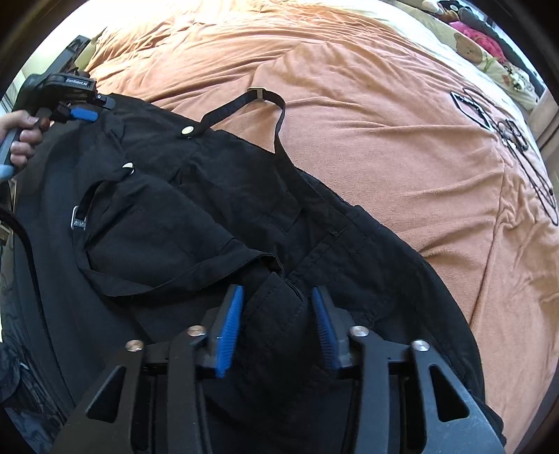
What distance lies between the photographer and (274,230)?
144 millimetres

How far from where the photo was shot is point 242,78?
23.5 centimetres

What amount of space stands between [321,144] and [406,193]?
0.292 feet

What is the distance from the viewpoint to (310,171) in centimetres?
18.1

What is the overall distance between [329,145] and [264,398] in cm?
20.6

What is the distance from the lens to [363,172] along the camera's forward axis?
0.18m

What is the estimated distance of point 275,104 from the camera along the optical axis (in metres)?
0.20

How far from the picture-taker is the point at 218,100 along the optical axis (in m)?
0.22

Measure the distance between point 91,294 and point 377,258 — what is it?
0.21 metres

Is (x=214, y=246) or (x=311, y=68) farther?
(x=311, y=68)

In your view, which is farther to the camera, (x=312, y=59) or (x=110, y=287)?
(x=312, y=59)

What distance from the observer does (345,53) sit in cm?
25.8

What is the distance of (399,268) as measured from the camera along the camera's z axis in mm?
119

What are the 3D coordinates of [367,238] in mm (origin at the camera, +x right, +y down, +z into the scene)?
(55, 1, 127)

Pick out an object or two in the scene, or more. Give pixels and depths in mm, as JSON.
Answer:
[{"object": "orange bedspread", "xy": [349, 115], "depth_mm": 207}]

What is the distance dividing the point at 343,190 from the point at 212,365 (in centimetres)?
15.7

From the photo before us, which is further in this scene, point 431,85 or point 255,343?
point 431,85

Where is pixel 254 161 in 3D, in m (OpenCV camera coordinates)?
(-0.017, -0.059, 0.167)
